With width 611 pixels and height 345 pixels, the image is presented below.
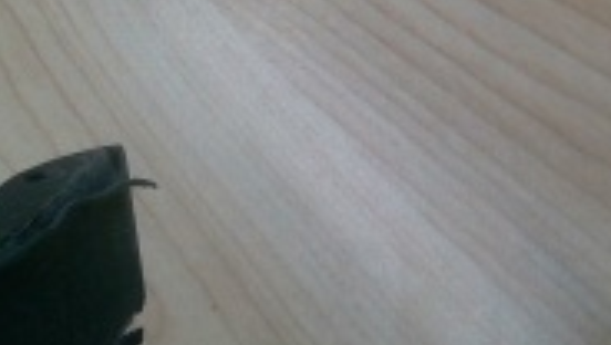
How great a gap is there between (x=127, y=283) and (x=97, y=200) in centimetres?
1.3

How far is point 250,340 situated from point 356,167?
3.6 cm

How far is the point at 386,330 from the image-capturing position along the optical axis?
12.6 cm

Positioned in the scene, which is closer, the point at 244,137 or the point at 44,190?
the point at 44,190

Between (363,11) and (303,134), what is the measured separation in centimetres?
3.1

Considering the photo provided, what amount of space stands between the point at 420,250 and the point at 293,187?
0.085 ft

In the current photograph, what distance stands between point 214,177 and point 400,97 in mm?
39

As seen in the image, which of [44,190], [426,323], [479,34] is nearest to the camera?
[44,190]

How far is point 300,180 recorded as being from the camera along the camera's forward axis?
0.14m

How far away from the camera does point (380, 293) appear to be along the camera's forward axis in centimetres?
12.8

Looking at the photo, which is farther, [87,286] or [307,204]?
[307,204]

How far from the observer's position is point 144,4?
152mm

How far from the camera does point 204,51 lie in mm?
147

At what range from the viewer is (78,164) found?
0.09 m

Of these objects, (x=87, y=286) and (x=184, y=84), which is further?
(x=184, y=84)

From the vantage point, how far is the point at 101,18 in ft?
0.49

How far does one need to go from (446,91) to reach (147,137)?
58 mm

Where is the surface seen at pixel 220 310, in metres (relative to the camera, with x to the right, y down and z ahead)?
(-0.014, 0.023, 0.128)

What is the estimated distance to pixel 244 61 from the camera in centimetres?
14.6

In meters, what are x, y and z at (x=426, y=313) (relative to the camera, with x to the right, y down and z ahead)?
(0.021, 0.025, 0.126)

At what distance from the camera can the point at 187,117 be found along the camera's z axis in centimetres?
14.2

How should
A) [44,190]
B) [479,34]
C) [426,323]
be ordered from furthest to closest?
[479,34] > [426,323] > [44,190]

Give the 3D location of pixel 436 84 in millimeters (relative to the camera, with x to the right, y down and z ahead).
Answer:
(27, -18, 144)
